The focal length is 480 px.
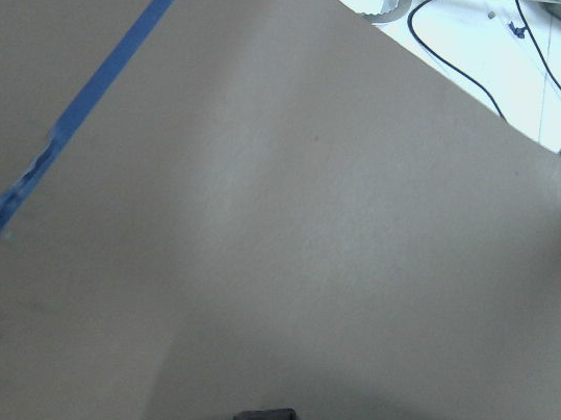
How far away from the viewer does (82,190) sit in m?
0.230

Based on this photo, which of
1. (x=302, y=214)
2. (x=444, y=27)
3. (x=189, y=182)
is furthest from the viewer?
(x=444, y=27)

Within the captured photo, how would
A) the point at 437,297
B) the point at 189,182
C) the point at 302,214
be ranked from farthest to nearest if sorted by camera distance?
the point at 437,297 → the point at 302,214 → the point at 189,182

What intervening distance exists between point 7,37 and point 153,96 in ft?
0.248

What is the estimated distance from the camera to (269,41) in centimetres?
31.1

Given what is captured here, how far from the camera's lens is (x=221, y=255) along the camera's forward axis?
0.817ft

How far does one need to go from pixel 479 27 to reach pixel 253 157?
0.464 metres

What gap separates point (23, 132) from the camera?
22.7 cm

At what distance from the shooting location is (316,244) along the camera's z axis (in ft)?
0.906

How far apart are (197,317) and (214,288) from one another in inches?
0.67

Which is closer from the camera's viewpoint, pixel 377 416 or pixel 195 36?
pixel 377 416

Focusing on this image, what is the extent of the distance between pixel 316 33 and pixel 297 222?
5.57 inches

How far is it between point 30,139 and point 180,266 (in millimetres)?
93

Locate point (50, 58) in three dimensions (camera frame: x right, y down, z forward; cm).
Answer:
(-11.8, -7.8, 24.4)

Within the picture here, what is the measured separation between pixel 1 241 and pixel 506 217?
1.043ft

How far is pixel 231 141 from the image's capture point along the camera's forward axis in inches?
10.79

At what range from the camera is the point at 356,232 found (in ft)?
0.954

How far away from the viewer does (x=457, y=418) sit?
278mm

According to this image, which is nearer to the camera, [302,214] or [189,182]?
[189,182]

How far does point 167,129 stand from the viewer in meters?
0.259

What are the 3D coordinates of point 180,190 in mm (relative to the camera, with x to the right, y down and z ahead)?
(-52, -10, 251)

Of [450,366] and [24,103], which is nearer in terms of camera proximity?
[24,103]

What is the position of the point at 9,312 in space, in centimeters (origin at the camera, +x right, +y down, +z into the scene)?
(-11.3, 4.3, 20.0)
